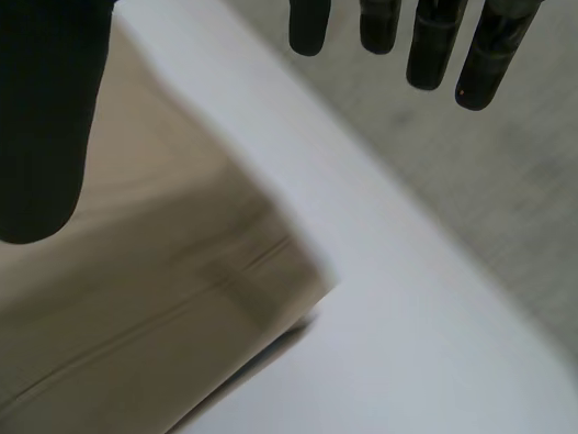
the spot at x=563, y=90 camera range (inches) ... 21
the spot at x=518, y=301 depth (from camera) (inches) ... 26
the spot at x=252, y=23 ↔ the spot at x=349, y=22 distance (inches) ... 6
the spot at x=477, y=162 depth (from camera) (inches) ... 24
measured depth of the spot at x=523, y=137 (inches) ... 23
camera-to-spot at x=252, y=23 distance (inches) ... 26
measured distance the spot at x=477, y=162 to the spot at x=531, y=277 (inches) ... 8
